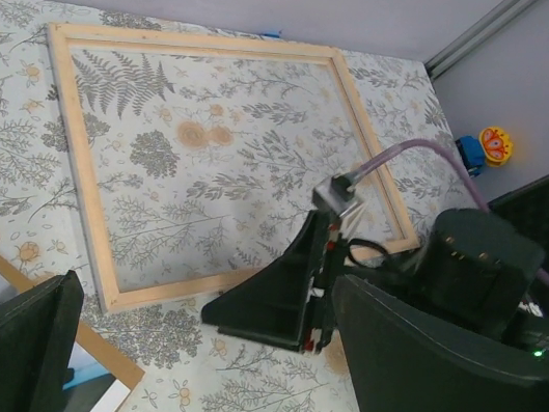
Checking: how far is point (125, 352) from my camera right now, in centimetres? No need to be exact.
About 40 cm
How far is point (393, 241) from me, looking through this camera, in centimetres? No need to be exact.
About 63 cm
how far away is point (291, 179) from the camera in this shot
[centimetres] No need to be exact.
About 60 cm
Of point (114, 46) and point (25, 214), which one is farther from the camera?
Point (114, 46)
